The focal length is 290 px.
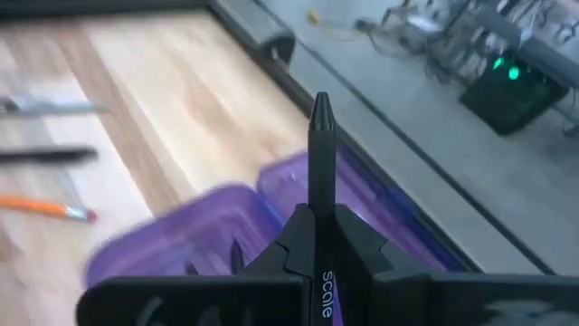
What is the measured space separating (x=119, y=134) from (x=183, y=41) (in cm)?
19.8

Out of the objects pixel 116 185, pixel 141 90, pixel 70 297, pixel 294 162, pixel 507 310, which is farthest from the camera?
pixel 141 90

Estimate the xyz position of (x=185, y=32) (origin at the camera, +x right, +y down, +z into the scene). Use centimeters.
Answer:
(-16.0, -20.2, 44.6)

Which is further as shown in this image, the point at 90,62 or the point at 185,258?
the point at 90,62

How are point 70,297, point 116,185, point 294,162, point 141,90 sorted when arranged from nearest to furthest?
point 70,297
point 116,185
point 294,162
point 141,90

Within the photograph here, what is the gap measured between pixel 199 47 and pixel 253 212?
28.5cm

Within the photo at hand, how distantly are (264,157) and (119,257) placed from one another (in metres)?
0.18

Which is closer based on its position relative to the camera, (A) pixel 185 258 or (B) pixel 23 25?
(A) pixel 185 258

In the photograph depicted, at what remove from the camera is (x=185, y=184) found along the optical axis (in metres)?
0.29

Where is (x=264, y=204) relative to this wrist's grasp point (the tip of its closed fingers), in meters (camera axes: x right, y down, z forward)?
(-0.033, 0.018, 0.160)

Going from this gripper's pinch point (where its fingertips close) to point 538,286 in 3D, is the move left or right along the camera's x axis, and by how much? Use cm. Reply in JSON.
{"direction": "right", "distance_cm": 1.9}

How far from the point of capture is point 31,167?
25.6 cm

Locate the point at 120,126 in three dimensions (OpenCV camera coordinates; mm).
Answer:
(-179, -40, 310)

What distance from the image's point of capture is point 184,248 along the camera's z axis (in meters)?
0.25

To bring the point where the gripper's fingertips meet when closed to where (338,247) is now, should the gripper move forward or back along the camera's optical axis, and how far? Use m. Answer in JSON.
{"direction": "back", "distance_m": 0.028}

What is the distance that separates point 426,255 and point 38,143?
41.0cm

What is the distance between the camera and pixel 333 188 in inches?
4.12

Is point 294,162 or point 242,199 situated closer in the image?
point 242,199

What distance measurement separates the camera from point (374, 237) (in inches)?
3.01

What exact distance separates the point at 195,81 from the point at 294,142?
0.503 ft

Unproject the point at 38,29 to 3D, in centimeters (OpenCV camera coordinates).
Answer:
(-30.9, -16.6, 35.8)

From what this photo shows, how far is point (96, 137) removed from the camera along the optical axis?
0.964 feet

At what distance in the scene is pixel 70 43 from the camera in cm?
36.1

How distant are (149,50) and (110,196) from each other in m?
0.23

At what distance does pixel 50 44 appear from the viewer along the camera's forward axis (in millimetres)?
349

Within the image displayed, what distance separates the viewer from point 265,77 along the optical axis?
435 mm

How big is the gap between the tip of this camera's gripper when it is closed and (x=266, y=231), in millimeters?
178
